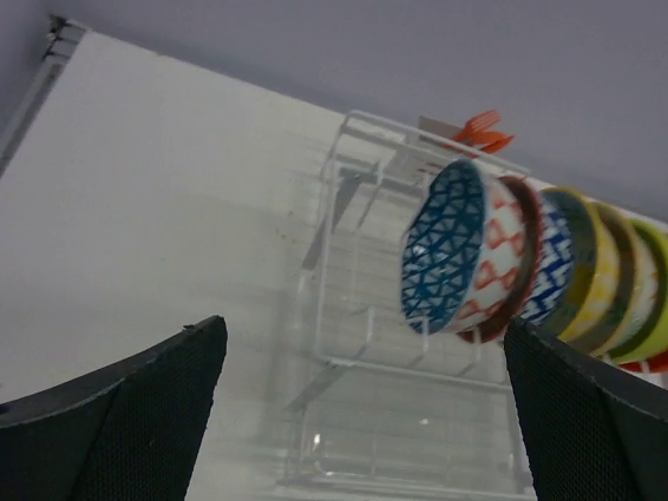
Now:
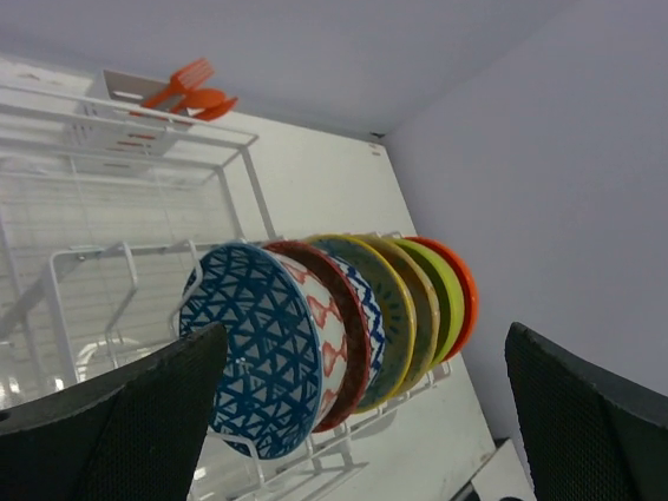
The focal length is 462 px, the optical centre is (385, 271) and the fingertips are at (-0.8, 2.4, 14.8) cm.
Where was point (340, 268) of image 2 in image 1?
[542, 207]
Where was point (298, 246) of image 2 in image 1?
[520, 182]
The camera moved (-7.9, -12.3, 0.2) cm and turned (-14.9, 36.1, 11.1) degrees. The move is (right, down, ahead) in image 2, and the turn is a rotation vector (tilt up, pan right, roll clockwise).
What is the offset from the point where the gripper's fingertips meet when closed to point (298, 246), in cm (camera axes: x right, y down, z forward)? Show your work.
In image 1: (520, 182)
Lens distortion: small
With the camera's turn undone = (520, 182) rotated by (14.9, -36.1, -11.1) degrees = (180, 41)
Parallax in y = 41 - 246 = -205 px
Pixels from centre = 41 - 271 = -230 px
Depth = (focal length * move down - pixels from centre * move ahead) / parallax = (462 * (-12.3) - (-230) * 0.2) / (-205) = (-5682.6 - (-46)) / (-205) = -5636.6 / (-205) = 27.5 cm
Right of the camera = (x - centre x) * depth / focal length = (298 - 385) * 27.5 / 462 = -5.2 cm
Down from the camera = (y - centre y) * depth / focal length = (246 - 271) * 27.5 / 462 = -1.5 cm
From the fingertips = (right, down, depth) - fingertips = (-5.2, -1.5, 27.5) - (-0.8, 2.4, 14.8) = (-4.4, -3.9, 12.7) cm
If I closed now, would that point be between the fingertips? no
